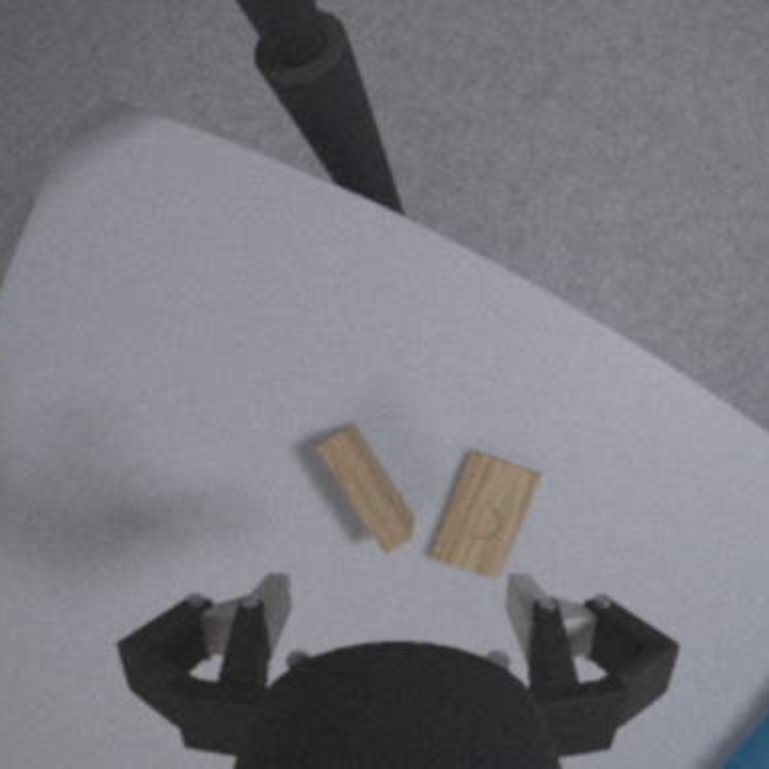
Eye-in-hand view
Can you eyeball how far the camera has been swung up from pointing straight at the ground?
8 deg.

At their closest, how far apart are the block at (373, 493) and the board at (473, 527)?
2.2 centimeters.

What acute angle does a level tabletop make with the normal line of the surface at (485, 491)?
90 deg.

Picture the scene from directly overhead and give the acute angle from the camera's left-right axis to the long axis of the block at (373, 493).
58 deg.

